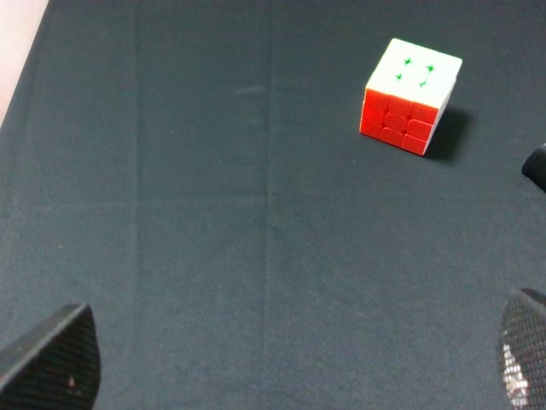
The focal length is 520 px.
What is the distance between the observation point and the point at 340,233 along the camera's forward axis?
1.337ft

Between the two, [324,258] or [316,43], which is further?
[316,43]

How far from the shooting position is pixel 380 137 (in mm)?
446

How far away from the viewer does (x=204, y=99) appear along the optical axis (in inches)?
19.04

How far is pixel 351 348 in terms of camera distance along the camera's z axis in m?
0.36

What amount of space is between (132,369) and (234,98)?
0.824 ft

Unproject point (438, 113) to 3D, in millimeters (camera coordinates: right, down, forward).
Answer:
(128, -68, 401)

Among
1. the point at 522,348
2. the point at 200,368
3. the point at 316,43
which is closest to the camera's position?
the point at 522,348

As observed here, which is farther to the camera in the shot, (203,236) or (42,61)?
(42,61)

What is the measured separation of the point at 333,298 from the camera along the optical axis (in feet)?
1.25

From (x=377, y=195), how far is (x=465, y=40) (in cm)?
20.1

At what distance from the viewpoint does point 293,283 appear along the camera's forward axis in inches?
15.27

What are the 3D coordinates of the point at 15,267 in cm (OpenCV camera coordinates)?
(-19.7, 5.0, 40.3)

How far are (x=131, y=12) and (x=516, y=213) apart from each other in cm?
42.0

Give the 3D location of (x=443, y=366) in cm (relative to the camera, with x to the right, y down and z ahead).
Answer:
(11.6, 11.1, 35.4)

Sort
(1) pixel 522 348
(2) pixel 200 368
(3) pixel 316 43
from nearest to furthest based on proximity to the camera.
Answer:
(1) pixel 522 348
(2) pixel 200 368
(3) pixel 316 43

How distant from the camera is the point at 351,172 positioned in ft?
1.43

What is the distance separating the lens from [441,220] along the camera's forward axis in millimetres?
410

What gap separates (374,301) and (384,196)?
0.297ft

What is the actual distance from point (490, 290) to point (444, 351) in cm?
5.9

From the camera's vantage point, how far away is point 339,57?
504 mm

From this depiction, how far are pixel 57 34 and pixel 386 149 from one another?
13.89 inches
